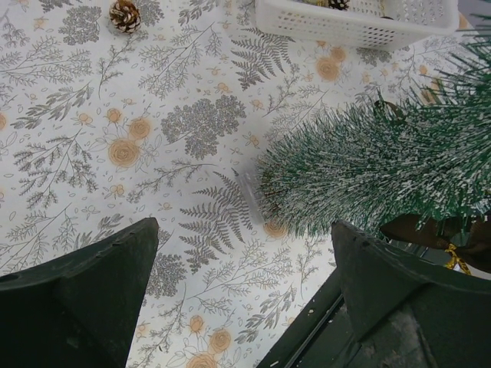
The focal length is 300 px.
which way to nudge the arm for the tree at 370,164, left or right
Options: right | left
right

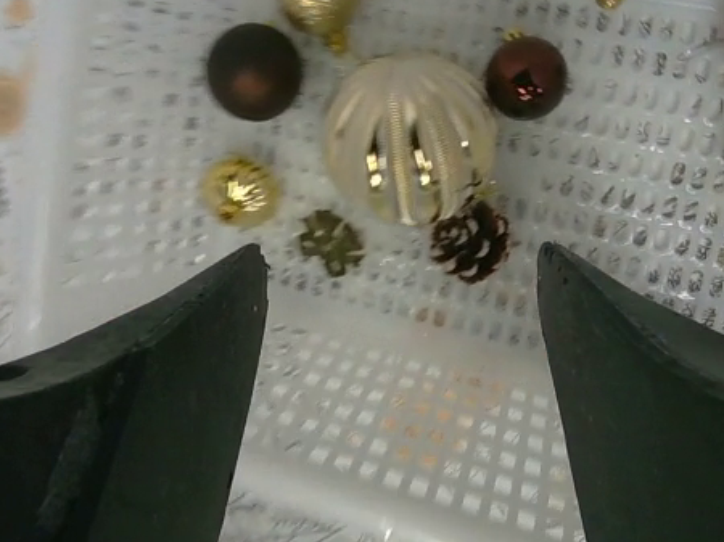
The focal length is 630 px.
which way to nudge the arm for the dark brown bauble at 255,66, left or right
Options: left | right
left

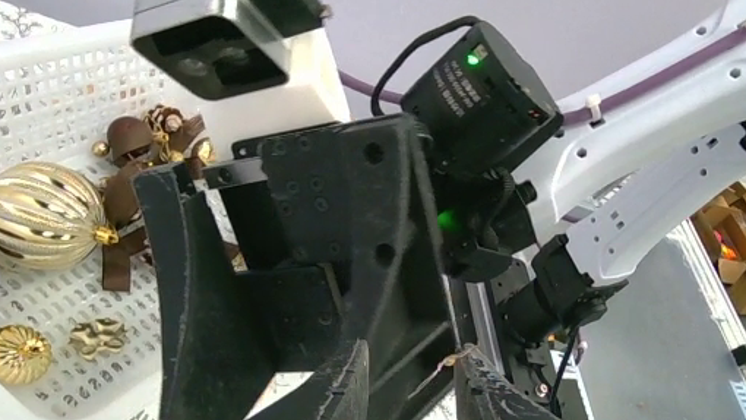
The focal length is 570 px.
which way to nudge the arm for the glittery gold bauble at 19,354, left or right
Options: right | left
left

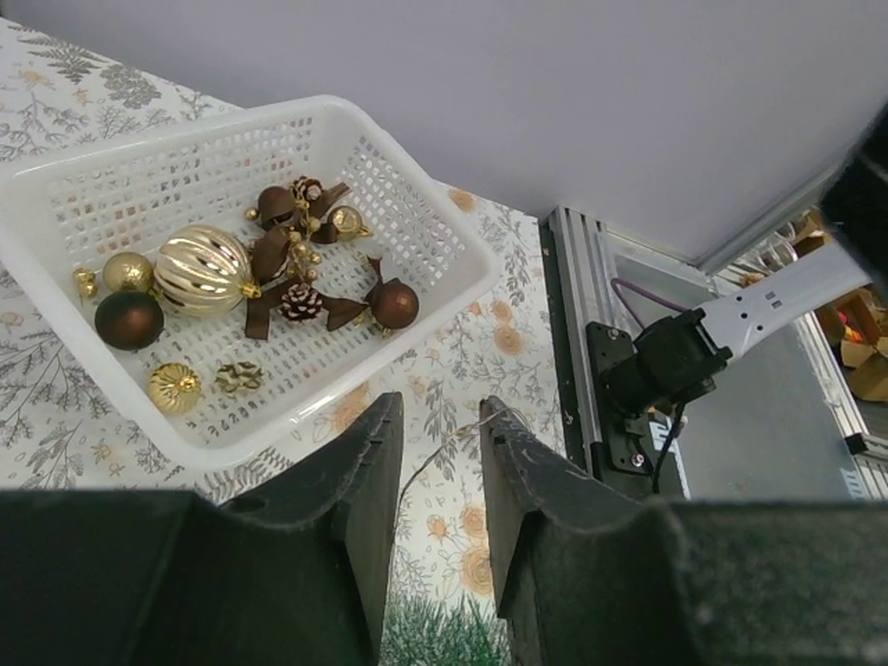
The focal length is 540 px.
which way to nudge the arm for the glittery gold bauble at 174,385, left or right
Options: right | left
left

